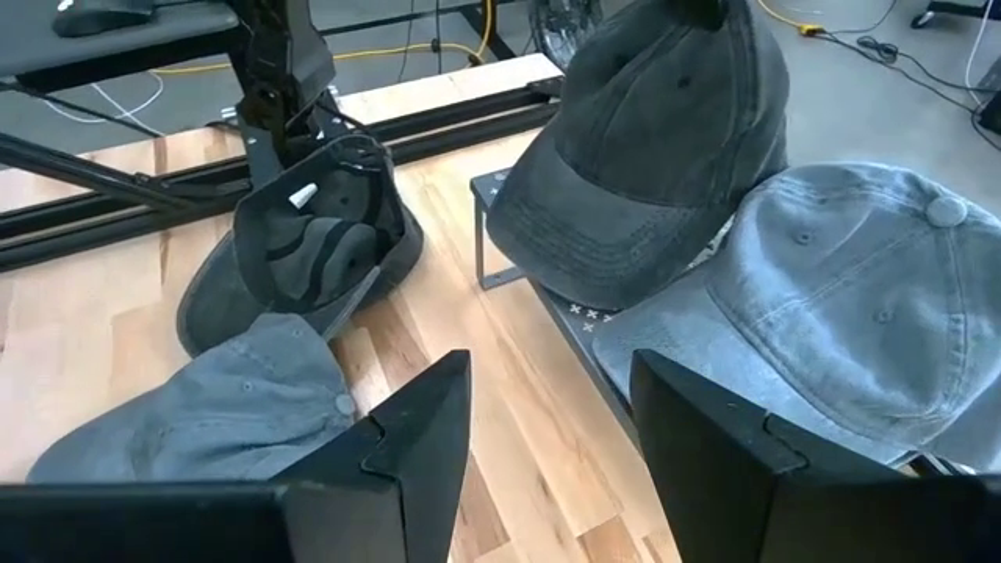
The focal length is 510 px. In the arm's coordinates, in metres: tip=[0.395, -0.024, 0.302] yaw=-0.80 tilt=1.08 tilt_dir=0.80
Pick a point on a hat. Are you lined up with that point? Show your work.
Hat: pixel (634, 174)
Spot straight below the gripper: below the picture
Offset right in the picture ≈ 0.069 m
Offset up in the picture ≈ 0.226 m
Picture right, in the arm's axes = (cos(yaw), sin(yaw)) = (cos(-0.80), sin(-0.80)) = (0.697, -0.717)
Picture up, in the arm's axes = (-sin(yaw), cos(yaw)) = (0.717, 0.697)
Move = offset right * picture right + offset up * picture up = 0.069 * (0.697, -0.717) + 0.226 * (0.717, 0.697) = (0.210, 0.108) m
Goal = tip + move = (0.395, -0.024) + (0.210, 0.108) = (0.605, 0.084) m
Distance to move = sqrt(0.210^2 + 0.108^2) = 0.236 m
Lined up (within 0.02 m)? 0.236 >= 0.02, so no
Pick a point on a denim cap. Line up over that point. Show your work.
Denim cap: pixel (255, 404)
Spot straight below the gripper: below the picture
Offset right in the picture ≈ -0.214 m
Offset up in the picture ≈ 0.124 m
Picture right, in the arm's axes = (cos(yaw), sin(yaw)) = (cos(-0.80), sin(-0.80)) = (0.697, -0.717)
Picture up, in the arm's axes = (-sin(yaw), cos(yaw)) = (0.717, 0.697)
Move = offset right * picture right + offset up * picture up = -0.214 * (0.697, -0.717) + 0.124 * (0.717, 0.697) = (-0.060, 0.240) m
Goal = tip + move = (0.395, -0.024) + (-0.060, 0.240) = (0.335, 0.216) m
Distance to move = sqrt((-0.060)^2 + 0.240^2) = 0.247 m
Lined up already (within 0.02 m)? 0.247 >= 0.02, so no
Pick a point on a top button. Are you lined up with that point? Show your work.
Top button: pixel (947, 210)
Spot straight below the gripper: below the picture
Offset right in the picture ≈ 0.195 m
Offset up in the picture ≈ 0.127 m
Picture right, in the arm's axes = (cos(yaw), sin(yaw)) = (cos(-0.80), sin(-0.80)) = (0.697, -0.717)
Picture up, in the arm's axes = (-sin(yaw), cos(yaw)) = (0.717, 0.697)
Move = offset right * picture right + offset up * picture up = 0.195 * (0.697, -0.717) + 0.127 * (0.717, 0.697) = (0.227, -0.051) m
Goal = tip + move = (0.395, -0.024) + (0.227, -0.051) = (0.622, -0.075) m
Distance to move = sqrt(0.227^2 + (-0.051)^2) = 0.233 m
Lined up (within 0.02 m)? 0.233 >= 0.02, so no
